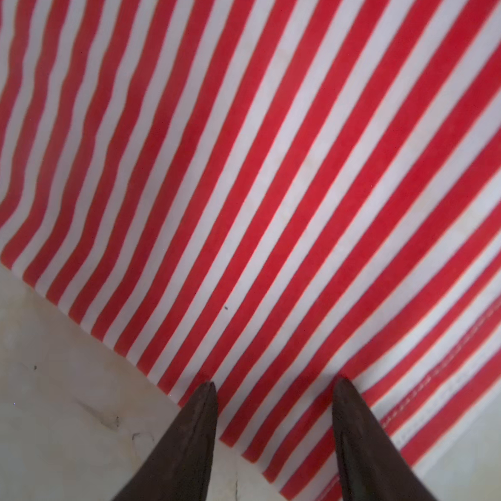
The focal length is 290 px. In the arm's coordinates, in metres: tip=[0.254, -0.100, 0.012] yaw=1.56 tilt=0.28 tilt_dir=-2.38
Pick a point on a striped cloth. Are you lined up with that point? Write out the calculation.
Striped cloth: at (299, 190)
Spot straight below the gripper: (271, 389)
Error right in the image ≈ 0.008 m
Error up in the image ≈ 0.065 m
Image right, in the arm's axes = (cos(yaw), sin(yaw)) = (cos(1.56), sin(1.56)) = (0.011, 1.000)
Image up, in the arm's axes = (-sin(yaw), cos(yaw)) = (-1.000, 0.011)
Move = error right · image right + error up · image up = 0.008 · (0.011, 1.000) + 0.065 · (-1.000, 0.011) = (-0.065, 0.009) m
New position = tip + move = (0.254, -0.100) + (-0.065, 0.009) = (0.189, -0.091) m
Distance to move = √((-0.065)² + 0.009²) = 0.066 m
Lined up (within 0.02 m)? 0.066 ≥ 0.02, so no
